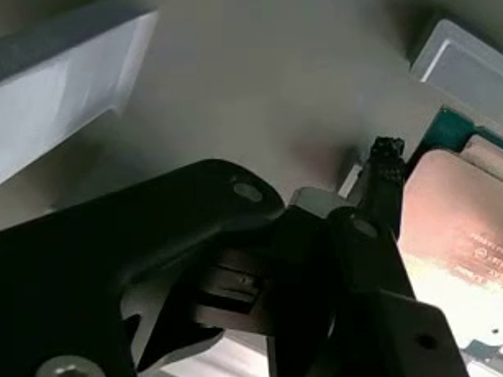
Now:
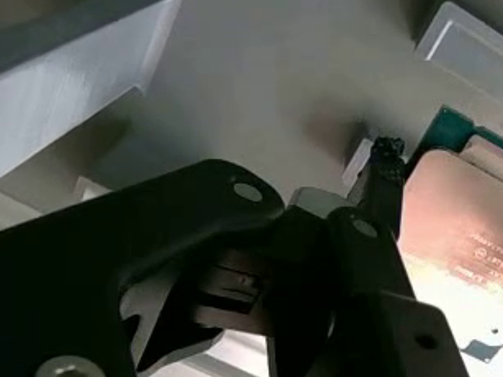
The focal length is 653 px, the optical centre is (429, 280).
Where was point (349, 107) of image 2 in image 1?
[340, 128]
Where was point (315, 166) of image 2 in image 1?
hidden
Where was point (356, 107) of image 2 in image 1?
[347, 128]
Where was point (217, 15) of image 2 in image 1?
[197, 33]
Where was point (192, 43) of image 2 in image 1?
[171, 62]
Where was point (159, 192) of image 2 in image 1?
on the gripper
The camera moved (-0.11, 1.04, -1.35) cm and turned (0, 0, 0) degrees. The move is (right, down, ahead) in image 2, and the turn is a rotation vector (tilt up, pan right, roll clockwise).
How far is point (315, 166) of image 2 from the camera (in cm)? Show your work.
In image 1: hidden, so can't triangulate
Estimated depth ≈ 22.1 cm
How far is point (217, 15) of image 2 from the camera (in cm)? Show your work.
In image 1: (197, 33)
Lens distortion: small
With the camera's turn undone = (197, 33) rotated by (0, 0, 0) degrees = (197, 33)
Disparity in x = 197 - 217 = -20 px
Pixels from centre = 197 - 429 = -232 px
Depth = (focal length · move right - pixels from centre · move ahead) / disparity = (653 · (-0.11) - (-232) · (-1.35)) / (-20) = (-71.83 - 313.2) / (-20) = -385.03 / (-20) = 19.3 cm
